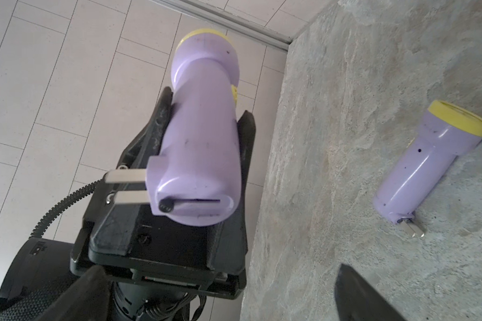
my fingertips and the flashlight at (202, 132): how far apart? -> Distance from the fingertips to the flashlight: 6.0 cm.
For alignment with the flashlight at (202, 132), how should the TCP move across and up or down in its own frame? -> Go 0.8 cm left and 2.3 cm up.
